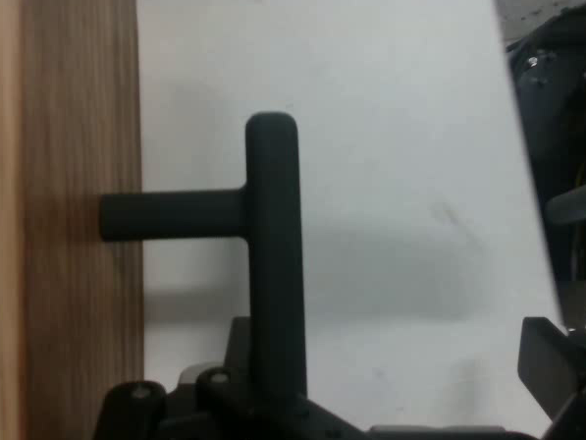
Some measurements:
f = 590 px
**Of the two, pixel <169, 150> and the black T-shaped drawer handle near <274, 256>, which one is farther back?
A: the black T-shaped drawer handle near <274, 256>
B: pixel <169, 150>**
B: pixel <169, 150>

**Need to know the nearer one: pixel <151, 369> or pixel <122, 220>.
A: pixel <122, 220>
B: pixel <151, 369>**
A: pixel <122, 220>

**distance pixel <458, 76> and the black T-shaped drawer handle near <274, 256>
A: 15.7 cm
B: 9.0 cm**
A: 15.7 cm

**What depth does the camera see pixel <363, 391> at?
A: 11.2 cm
B: 23.9 cm
C: 5.2 cm**
B: 23.9 cm

**What's the range from the camera to pixel <491, 310>?
A: 24.3 cm
B: 2.5 cm
C: 11.3 cm
D: 5.3 cm**
A: 24.3 cm

